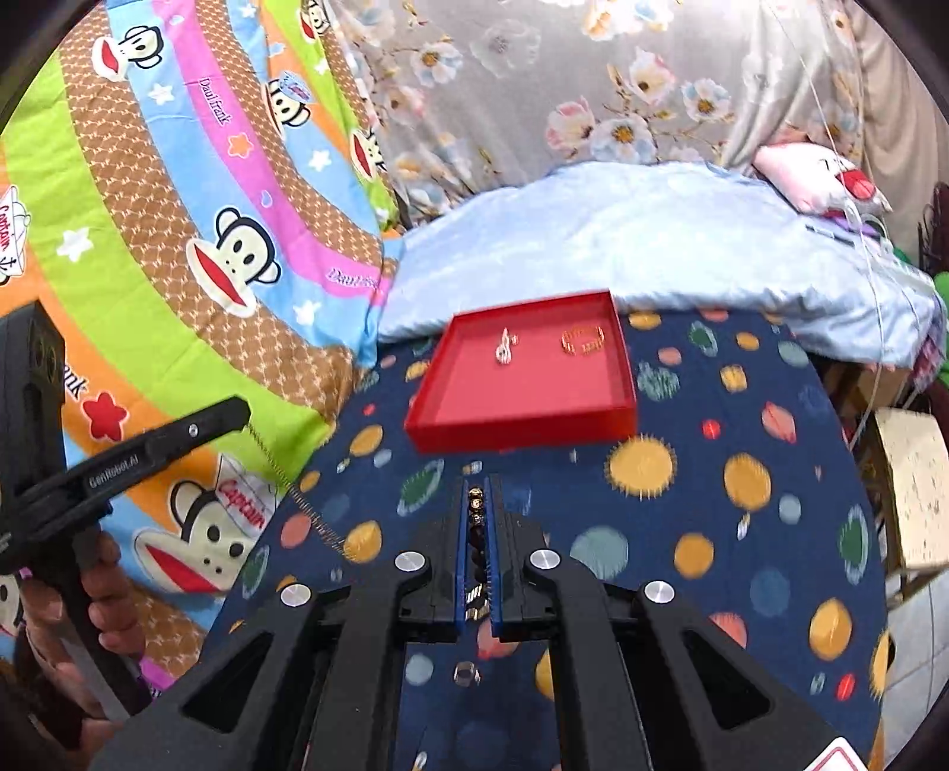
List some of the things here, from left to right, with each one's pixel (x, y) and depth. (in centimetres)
- red tray: [499, 378]; 48.3 cm
- silver earring: [503, 352]; 51.1 cm
- light blue blanket: [671, 235]; 60.5 cm

